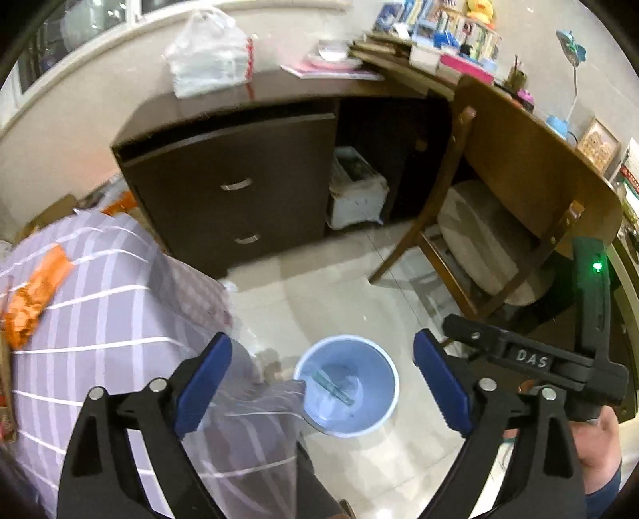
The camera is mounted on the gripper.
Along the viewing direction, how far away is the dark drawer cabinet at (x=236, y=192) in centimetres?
63.2

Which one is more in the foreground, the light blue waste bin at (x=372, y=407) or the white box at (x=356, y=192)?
light blue waste bin

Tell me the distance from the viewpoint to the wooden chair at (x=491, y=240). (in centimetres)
56.5

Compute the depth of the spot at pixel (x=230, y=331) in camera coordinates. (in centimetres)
44.1

